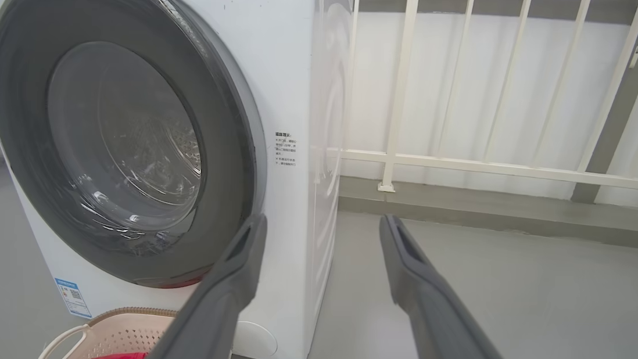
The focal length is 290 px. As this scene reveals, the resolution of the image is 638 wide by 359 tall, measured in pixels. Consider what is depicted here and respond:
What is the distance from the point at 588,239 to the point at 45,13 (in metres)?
1.70

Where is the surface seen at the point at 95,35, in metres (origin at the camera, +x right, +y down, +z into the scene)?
(-0.302, -0.195, 0.381)

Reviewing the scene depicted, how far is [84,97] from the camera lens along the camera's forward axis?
484 millimetres

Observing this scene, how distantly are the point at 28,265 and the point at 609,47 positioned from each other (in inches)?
88.13

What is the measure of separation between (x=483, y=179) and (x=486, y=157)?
0.18 metres

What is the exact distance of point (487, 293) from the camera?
2.734 ft

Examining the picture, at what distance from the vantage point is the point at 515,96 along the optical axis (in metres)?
1.21

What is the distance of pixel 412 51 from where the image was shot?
4.038 ft

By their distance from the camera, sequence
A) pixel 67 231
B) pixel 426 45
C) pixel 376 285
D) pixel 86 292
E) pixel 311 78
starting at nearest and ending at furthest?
pixel 311 78 < pixel 67 231 < pixel 86 292 < pixel 376 285 < pixel 426 45

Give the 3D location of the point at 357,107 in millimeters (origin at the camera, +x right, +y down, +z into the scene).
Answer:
(171, -328, 1333)

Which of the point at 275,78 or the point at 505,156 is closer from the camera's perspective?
the point at 275,78

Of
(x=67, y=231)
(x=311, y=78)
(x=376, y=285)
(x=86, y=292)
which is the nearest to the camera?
(x=311, y=78)

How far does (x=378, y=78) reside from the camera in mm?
1279

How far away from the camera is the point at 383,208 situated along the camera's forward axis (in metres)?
1.26

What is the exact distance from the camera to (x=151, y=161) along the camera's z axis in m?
0.50

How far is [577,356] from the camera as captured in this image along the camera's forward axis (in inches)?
24.67

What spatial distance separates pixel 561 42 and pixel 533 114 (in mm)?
279

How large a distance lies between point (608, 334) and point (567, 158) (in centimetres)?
84.0

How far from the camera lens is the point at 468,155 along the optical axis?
1.32 meters

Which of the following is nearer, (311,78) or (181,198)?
(311,78)

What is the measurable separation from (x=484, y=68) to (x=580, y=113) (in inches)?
18.03

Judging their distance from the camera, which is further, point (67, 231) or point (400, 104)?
point (400, 104)

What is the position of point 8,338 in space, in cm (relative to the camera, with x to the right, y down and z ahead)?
(-74.5, 38.0, 60.5)
